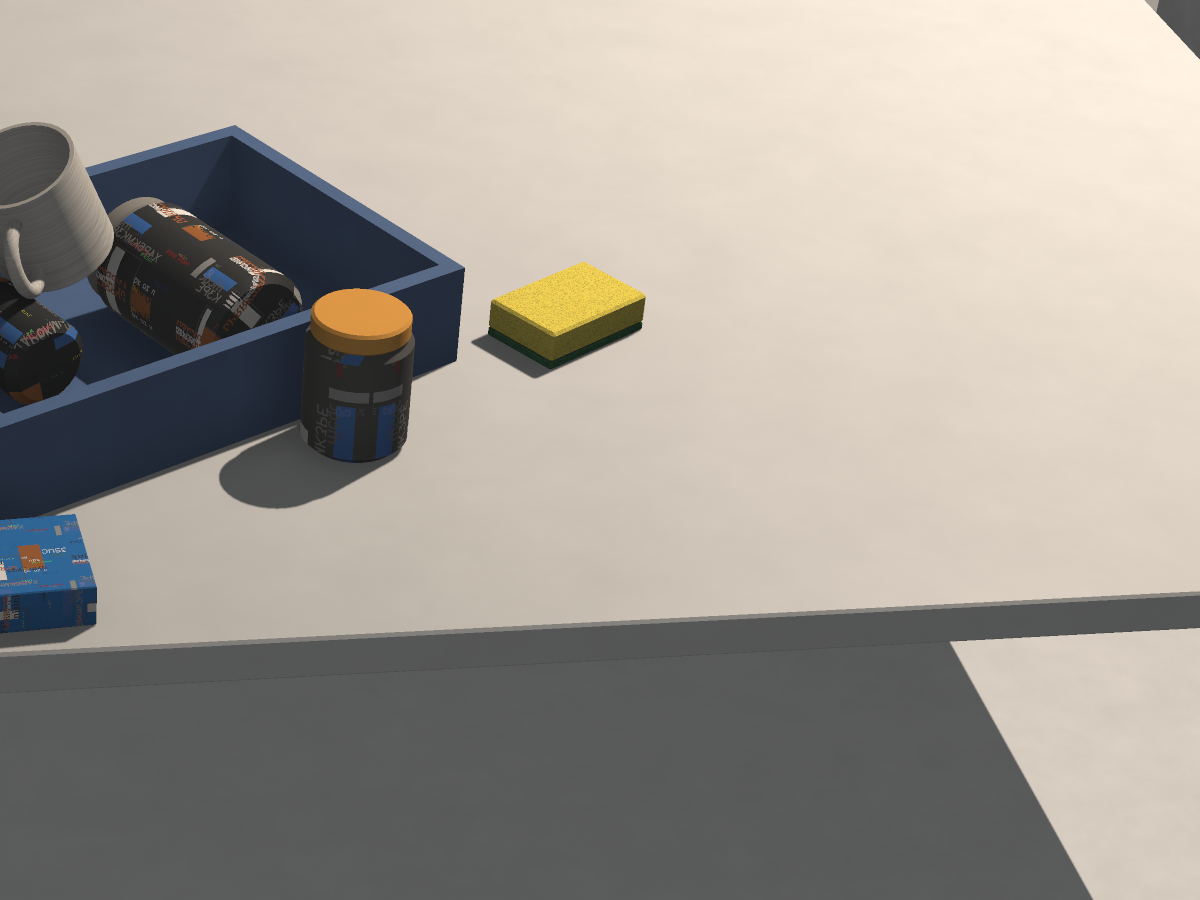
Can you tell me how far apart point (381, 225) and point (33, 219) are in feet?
0.846

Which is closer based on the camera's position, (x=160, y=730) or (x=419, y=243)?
(x=419, y=243)

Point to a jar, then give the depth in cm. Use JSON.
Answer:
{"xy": [186, 278], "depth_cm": 195.6}

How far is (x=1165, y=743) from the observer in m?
3.059

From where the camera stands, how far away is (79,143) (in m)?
2.281

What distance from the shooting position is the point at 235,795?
9.276 feet

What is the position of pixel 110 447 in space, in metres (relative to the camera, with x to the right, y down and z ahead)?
(-0.311, -0.002, 1.856)

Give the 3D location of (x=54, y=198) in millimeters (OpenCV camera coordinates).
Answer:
(-359, -165, 1920)

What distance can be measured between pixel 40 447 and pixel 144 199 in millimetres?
279

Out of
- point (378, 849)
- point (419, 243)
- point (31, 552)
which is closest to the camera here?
point (31, 552)

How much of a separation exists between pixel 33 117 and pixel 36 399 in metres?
0.449

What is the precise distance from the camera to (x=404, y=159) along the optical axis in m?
2.317

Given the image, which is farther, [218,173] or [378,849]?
[378,849]

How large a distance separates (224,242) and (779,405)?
403mm

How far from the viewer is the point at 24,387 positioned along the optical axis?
1921 millimetres

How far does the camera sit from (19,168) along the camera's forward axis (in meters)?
1.988

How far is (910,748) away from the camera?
3.005 m

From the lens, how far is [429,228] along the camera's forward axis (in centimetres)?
222.2
